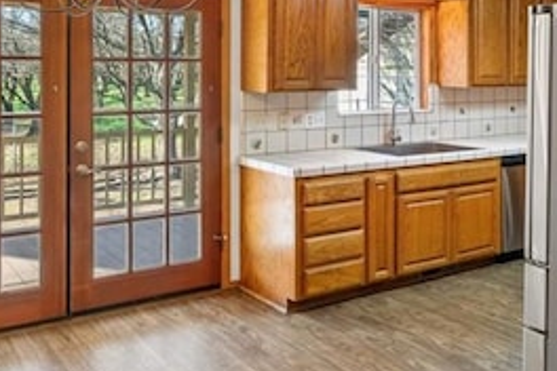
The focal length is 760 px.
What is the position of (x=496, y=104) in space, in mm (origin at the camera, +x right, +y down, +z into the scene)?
(1845, -685, 6410)

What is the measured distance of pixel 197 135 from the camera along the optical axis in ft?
15.4

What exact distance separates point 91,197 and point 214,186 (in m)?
0.81

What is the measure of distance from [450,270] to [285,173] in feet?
5.15

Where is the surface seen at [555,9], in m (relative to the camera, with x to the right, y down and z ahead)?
(0.86, -0.55, 2.36)

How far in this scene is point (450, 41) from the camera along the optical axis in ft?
19.1

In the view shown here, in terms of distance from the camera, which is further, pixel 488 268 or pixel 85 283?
pixel 488 268

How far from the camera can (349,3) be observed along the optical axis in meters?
4.88

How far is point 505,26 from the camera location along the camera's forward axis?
19.3 ft

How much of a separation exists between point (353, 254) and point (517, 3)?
267 cm

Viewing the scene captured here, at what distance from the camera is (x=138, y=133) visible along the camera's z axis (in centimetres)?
445

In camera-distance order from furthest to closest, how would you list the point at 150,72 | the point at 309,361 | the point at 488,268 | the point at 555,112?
the point at 488,268
the point at 150,72
the point at 309,361
the point at 555,112

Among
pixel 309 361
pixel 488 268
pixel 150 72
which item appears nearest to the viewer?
pixel 309 361

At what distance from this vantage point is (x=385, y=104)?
579 centimetres

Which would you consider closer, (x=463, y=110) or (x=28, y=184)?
(x=28, y=184)

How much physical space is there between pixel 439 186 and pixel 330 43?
3.90ft

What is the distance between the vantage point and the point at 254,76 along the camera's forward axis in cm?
469

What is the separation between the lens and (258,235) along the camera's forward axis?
187 inches

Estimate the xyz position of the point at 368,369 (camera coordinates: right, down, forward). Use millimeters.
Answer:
(426, 874, 3594)

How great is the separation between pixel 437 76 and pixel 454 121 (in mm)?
408

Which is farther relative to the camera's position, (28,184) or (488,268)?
(488,268)

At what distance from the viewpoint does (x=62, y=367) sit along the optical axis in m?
3.61

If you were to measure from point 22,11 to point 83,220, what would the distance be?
3.81 ft
